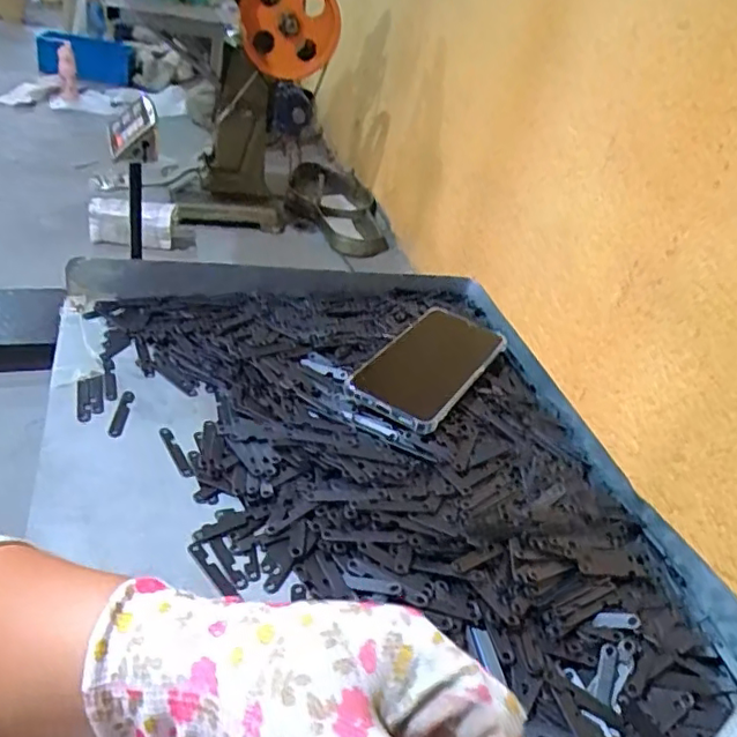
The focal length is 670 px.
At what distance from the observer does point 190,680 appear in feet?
0.710

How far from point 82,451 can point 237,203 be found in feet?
7.280

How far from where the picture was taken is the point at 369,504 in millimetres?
427

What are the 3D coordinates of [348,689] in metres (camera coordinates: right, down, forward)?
(-0.006, 0.101, 0.212)

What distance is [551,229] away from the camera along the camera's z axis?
1636 mm

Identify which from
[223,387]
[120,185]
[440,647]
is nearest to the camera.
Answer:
[440,647]

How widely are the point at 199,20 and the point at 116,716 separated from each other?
1.951 m

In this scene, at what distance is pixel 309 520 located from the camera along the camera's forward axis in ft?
1.378

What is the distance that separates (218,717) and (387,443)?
28.3cm

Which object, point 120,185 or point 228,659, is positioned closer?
point 228,659

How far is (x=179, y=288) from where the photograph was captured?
62.8 centimetres

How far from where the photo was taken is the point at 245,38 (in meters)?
1.938

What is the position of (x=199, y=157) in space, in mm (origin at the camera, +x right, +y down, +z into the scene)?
(-672, -837, 2655)

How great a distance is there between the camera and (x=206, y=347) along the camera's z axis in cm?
56.6

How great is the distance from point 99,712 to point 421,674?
108mm

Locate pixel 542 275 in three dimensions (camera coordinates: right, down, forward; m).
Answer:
(0.442, -0.236, 1.701)

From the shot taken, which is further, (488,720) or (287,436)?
(287,436)

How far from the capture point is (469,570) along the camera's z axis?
395mm

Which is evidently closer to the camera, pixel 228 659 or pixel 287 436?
pixel 228 659

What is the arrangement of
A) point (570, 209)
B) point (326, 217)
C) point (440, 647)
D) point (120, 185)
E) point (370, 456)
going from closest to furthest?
1. point (440, 647)
2. point (370, 456)
3. point (570, 209)
4. point (120, 185)
5. point (326, 217)

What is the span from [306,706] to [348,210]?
274.9cm

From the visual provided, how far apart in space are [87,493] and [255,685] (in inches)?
9.72

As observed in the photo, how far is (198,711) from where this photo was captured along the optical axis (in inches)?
8.44
